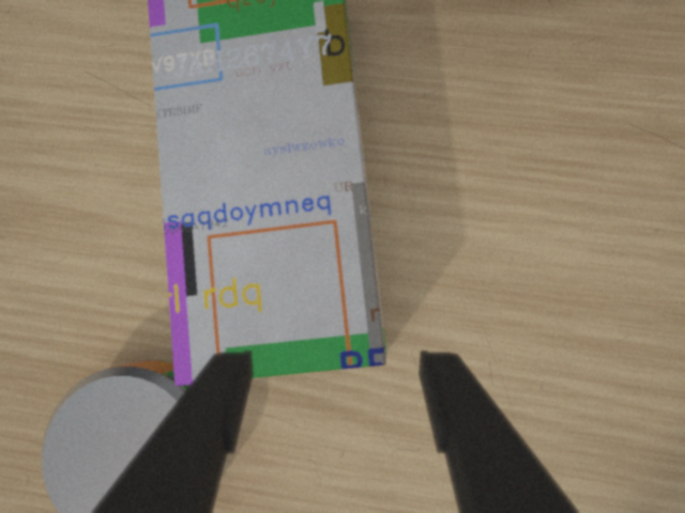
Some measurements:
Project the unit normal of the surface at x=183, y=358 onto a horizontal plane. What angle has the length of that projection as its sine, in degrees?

0

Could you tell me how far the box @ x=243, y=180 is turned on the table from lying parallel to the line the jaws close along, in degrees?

84

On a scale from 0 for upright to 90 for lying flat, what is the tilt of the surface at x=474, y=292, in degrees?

90

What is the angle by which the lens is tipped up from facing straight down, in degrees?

8

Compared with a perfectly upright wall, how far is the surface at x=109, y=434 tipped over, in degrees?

90

